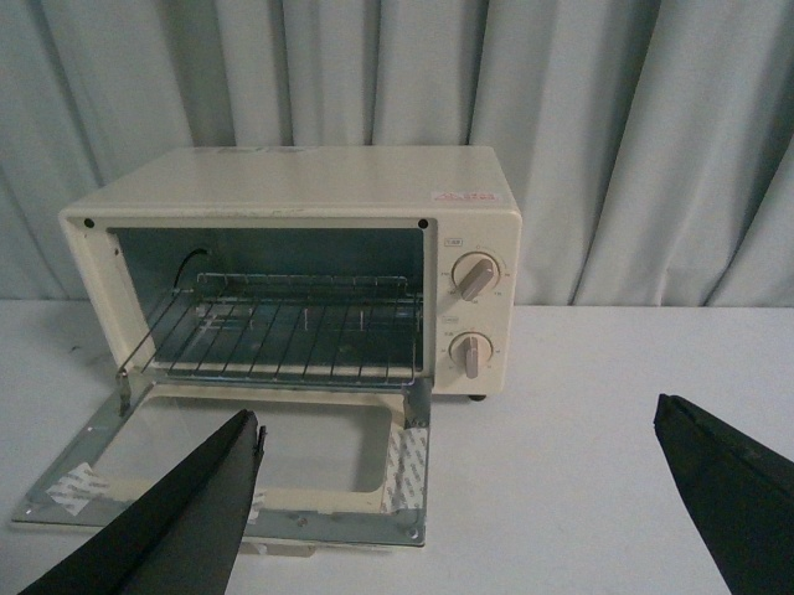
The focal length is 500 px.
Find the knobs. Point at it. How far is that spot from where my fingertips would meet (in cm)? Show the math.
Where the fingertips would meet: at (436, 414), depth ≈ 10.0 cm
Knobs: at (475, 277), depth ≈ 37.2 cm
Ahead = object depth − fingertip depth = 37.2 − 10.0 = 27.2 cm
Right of the fingertips ≈ 5.1 cm
Down from the fingertips ≈ -4.2 cm
Distance = √(ahead² + right² + down²) = √(27.2² + 5.1² + (-4.2)²) = 28.0 cm
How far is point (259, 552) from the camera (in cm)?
35.1
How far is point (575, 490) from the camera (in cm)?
39.3
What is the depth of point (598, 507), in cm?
37.9
